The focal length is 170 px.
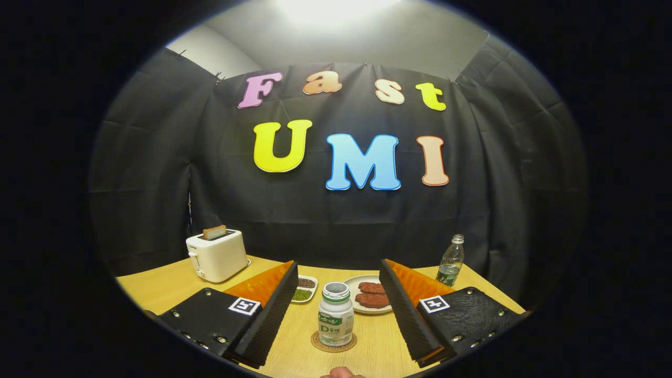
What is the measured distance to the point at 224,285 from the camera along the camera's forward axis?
0.410 metres

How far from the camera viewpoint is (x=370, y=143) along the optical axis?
0.820 meters

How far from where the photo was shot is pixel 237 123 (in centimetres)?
87.7

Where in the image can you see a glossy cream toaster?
(218,255)

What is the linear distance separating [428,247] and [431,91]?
44.32 inches

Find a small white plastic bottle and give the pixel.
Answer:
[336, 315]

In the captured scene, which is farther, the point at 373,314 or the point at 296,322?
the point at 373,314

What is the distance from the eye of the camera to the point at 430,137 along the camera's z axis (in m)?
0.807

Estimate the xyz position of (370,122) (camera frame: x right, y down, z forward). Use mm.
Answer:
(161, -450, 827)

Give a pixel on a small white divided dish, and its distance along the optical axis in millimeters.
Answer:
(304, 290), 436 millimeters

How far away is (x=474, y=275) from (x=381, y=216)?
0.534m

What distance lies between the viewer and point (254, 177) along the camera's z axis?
0.843m

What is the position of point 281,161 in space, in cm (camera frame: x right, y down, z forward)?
(-30.4, -20.1, 83.7)

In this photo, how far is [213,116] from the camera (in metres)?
0.895

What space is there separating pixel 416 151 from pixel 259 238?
980 mm

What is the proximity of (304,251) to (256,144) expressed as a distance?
72.3 cm

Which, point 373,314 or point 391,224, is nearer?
point 373,314

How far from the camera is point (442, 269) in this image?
0.352m

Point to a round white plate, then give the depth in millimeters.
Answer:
(354, 286), 483 millimeters

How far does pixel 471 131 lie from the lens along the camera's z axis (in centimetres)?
74.7
